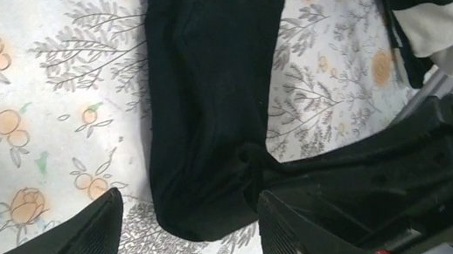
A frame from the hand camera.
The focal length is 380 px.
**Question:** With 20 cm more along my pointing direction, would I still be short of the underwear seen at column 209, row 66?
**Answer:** no

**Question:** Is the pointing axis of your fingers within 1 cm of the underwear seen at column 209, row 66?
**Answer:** no

